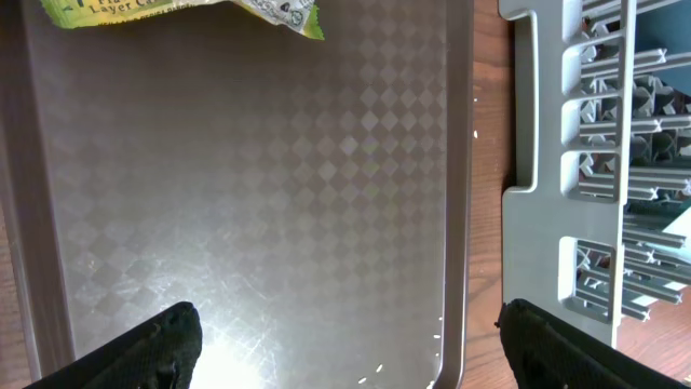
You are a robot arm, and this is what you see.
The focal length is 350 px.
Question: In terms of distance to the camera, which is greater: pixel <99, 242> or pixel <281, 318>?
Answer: pixel <281, 318>

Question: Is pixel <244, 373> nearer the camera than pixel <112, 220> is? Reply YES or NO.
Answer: NO

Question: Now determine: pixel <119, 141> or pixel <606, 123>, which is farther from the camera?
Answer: pixel <606, 123>

